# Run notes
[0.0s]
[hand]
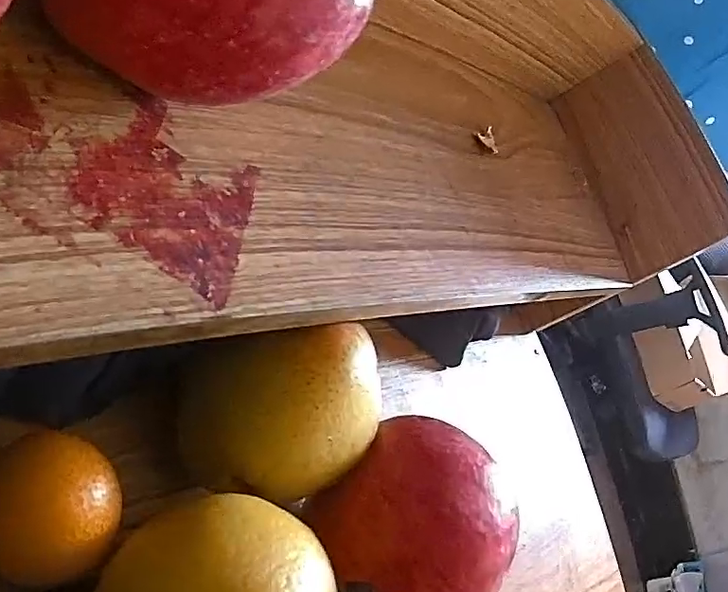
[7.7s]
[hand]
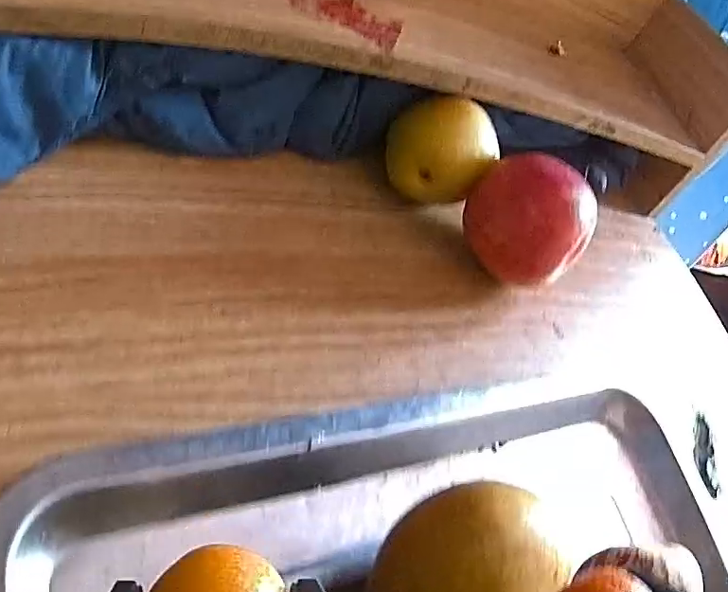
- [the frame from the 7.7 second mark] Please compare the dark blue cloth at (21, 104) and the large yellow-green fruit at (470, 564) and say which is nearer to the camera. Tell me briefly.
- The large yellow-green fruit, by the look of it.
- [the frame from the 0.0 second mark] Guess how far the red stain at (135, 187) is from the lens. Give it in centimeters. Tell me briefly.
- I'd say 12.7 cm.
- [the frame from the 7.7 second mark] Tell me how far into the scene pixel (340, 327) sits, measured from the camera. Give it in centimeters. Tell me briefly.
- About 27.0 cm from the camera.
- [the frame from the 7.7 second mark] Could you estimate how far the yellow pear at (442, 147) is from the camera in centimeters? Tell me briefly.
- 31.6 cm or so.
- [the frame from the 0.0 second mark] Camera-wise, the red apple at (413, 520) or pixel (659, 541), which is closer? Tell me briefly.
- Going with the red apple at (413, 520).
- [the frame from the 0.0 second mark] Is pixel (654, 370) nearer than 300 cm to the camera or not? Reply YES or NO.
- YES.
